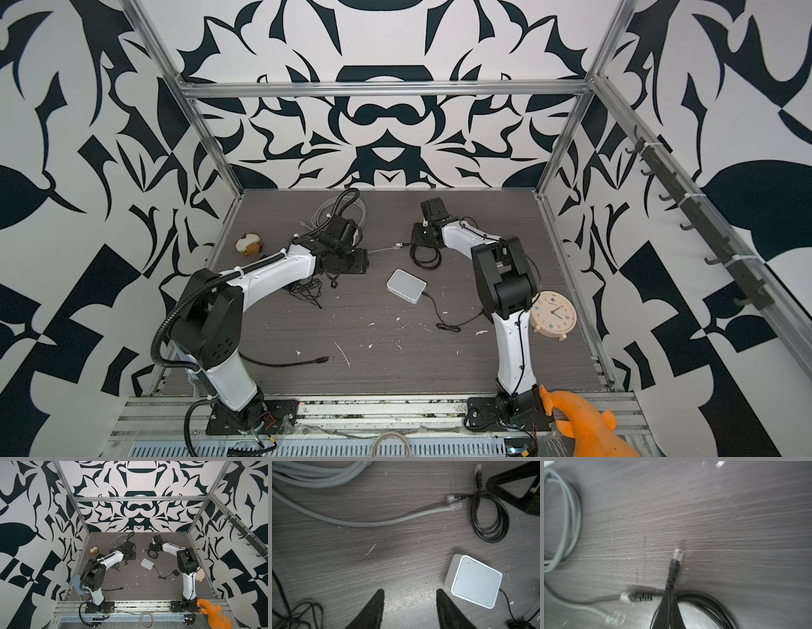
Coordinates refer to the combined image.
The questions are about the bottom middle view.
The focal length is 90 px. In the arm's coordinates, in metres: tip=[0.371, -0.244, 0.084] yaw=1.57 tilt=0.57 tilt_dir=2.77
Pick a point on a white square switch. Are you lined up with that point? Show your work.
White square switch: at (475, 581)
Going straight down, the gripper lands at: (398, 575)
Gap right in the image: about 0.138 m
Gap up in the image: about -0.014 m
Image right, in the arm's axes = (cos(yaw), sin(yaw)) = (cos(1.57), sin(1.57)) = (0.001, 1.000)
Image up, in the arm's axes = (-sin(yaw), cos(yaw)) = (-1.000, 0.001)
Move = gap right * image right + gap up * image up = 0.138 * (0.001, 1.000) + (-0.014) * (-1.000, 0.001) = (0.014, 0.138) m
Goal = tip + move = (0.371, -0.244) + (0.014, 0.138) = (0.385, -0.106) m
Length of the move = sqrt(0.014^2 + 0.138^2) = 0.139 m
Lined up (within 0.02 m)? 0.139 >= 0.02, so no
